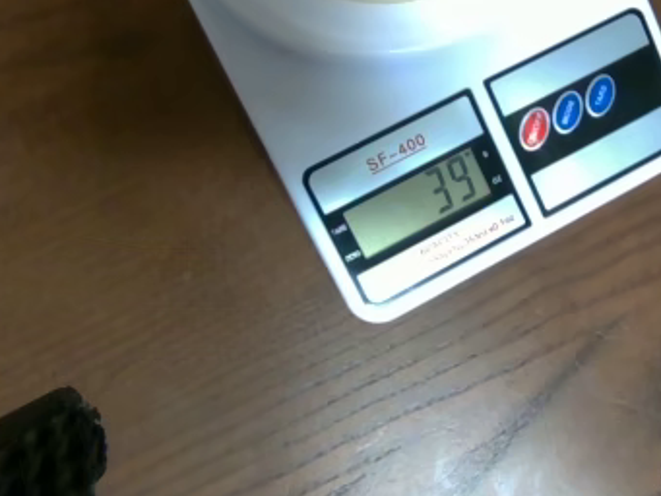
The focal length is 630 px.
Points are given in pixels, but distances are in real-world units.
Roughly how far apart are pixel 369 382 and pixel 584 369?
86mm

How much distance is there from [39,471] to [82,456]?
1.3 centimetres

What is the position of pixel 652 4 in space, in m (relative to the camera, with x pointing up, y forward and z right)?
(0.100, 0.242, 0.133)

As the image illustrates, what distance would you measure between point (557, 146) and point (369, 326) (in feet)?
0.321

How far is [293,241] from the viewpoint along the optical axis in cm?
24.0

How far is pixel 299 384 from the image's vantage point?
24.2cm

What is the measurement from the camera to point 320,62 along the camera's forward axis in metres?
0.215

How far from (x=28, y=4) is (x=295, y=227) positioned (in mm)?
126

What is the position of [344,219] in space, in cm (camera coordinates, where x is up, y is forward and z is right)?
(1.0, 22.1, 0.5)

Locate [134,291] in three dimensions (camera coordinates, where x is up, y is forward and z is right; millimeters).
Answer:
(-15, 239, -70)

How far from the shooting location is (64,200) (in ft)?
0.779

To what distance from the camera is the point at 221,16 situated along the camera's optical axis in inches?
8.44

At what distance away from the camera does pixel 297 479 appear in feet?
0.796

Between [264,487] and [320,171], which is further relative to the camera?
[264,487]

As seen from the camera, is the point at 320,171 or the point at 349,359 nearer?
the point at 320,171

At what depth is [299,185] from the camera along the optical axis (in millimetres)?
218

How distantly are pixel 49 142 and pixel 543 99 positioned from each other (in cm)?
18.0

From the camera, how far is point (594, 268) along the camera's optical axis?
0.800ft

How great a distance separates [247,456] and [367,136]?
126 mm

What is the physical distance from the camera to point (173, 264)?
0.239 m
